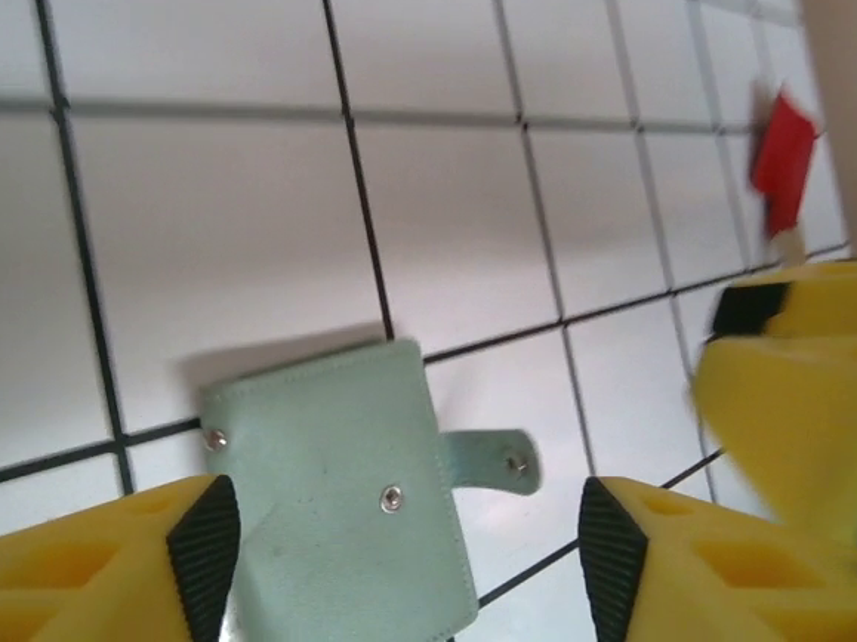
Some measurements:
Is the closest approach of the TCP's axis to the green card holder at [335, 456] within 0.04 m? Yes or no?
no
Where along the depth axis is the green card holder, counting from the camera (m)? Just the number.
0.204
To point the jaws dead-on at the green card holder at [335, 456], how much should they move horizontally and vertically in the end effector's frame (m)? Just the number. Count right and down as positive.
-0.024, 0.070
